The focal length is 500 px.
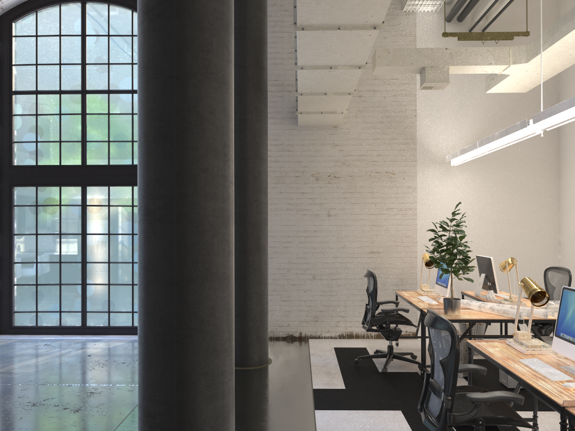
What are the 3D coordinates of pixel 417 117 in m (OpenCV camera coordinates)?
(1.83, -1.49, 7.00)

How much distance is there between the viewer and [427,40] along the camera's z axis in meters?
7.00

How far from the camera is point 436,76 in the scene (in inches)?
185

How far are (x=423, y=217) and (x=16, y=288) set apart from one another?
606cm

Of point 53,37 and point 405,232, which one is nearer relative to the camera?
point 405,232

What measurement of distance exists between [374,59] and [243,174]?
6.17ft

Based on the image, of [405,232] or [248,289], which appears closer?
[248,289]

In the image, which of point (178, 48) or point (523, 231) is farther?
point (523, 231)

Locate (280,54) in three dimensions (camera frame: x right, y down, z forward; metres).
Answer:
(-0.10, -2.39, 7.04)

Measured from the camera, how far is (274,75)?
23.1ft

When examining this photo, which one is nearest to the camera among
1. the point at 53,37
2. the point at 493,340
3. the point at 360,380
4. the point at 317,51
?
the point at 493,340

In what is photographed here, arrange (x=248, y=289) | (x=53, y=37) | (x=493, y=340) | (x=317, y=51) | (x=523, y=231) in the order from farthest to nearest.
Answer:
(x=53, y=37), (x=523, y=231), (x=248, y=289), (x=317, y=51), (x=493, y=340)

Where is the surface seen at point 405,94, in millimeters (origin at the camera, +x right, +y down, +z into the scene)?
(1654, -1810, 7001)

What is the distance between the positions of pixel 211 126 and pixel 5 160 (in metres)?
6.14

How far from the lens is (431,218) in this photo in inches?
275

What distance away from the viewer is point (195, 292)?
2.54m

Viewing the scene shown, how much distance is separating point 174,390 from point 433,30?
20.7 ft

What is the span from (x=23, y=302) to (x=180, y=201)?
6112 mm

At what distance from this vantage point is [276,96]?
23.1ft

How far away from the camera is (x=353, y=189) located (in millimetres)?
7013

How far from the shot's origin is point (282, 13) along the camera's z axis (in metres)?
7.05

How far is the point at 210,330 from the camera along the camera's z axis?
258 cm

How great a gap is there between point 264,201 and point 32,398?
9.96ft
